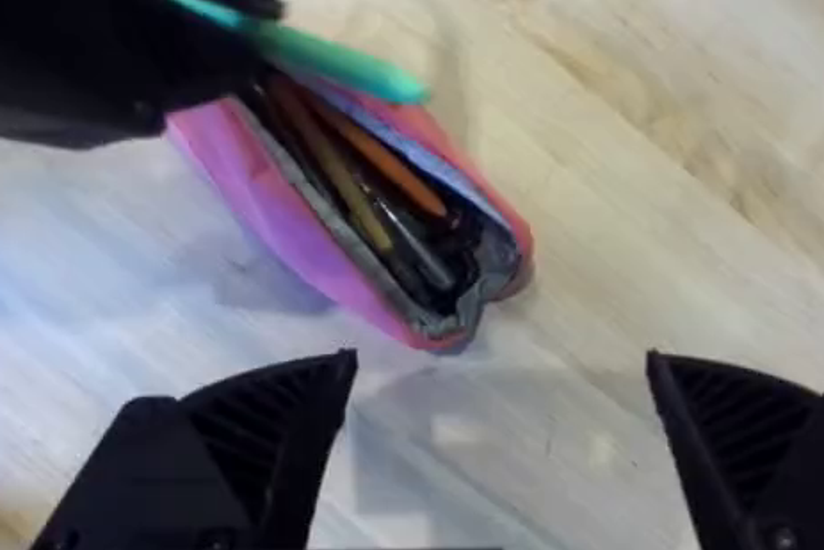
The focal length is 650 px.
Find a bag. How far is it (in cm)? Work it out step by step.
Position in the image: (413, 266)
Opposite edges: (285, 262), (432, 120)
Span in the image = sqrt((432 - 285)^2 + (262 - 120)^2) = 204 px
Actual span: about 9.5 cm
Depth = focal length * actual span / span in the image = 650 * 9.5 / 204 = 30.3 cm
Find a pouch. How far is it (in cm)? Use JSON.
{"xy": [225, 134], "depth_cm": 29.6}
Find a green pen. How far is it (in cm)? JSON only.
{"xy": [296, 48], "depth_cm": 18.5}
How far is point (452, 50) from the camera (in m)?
0.386
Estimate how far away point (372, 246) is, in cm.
33.3
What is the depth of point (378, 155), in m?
0.345
